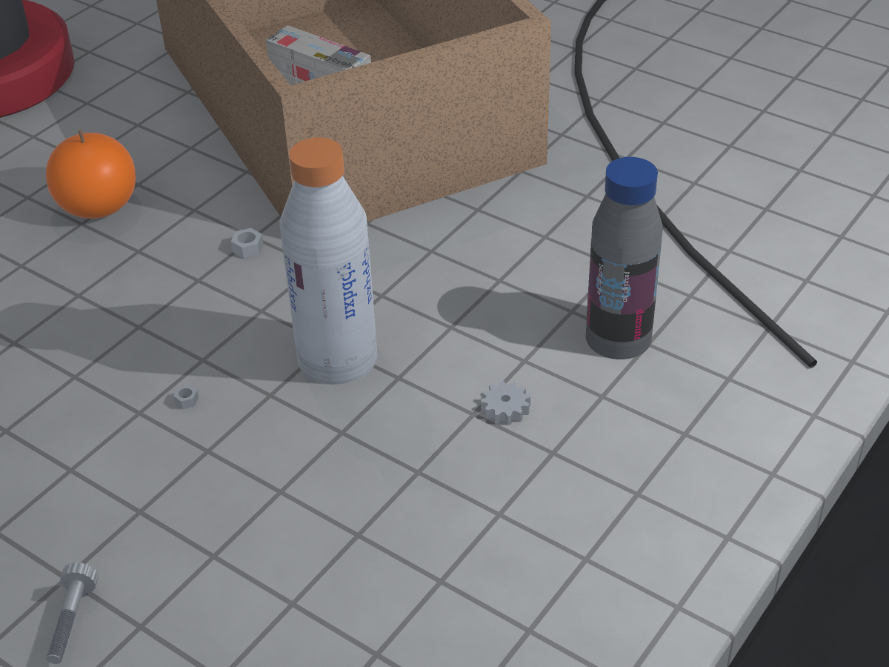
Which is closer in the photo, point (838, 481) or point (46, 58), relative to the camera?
point (838, 481)

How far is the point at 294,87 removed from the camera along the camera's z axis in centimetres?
89.8

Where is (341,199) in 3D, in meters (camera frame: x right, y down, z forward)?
(-0.059, -0.076, 0.787)

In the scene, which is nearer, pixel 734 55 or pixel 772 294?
pixel 772 294

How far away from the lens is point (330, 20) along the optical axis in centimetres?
119.5

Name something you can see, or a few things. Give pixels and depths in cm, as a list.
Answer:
- nut (185, 393): 85.9 cm

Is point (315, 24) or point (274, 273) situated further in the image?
point (315, 24)

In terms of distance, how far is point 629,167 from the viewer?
0.807 meters

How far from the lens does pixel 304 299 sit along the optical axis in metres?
0.822

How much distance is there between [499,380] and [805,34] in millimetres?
491

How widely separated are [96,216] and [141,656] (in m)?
0.374

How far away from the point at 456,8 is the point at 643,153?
0.183 m

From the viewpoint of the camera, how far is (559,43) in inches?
45.77

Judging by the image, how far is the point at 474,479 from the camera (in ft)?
2.635

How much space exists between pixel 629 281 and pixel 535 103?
214 mm

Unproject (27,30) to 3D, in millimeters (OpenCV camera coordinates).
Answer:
(-339, -247, 1124)

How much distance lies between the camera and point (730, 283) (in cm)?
91.8

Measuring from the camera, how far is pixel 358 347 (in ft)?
2.791
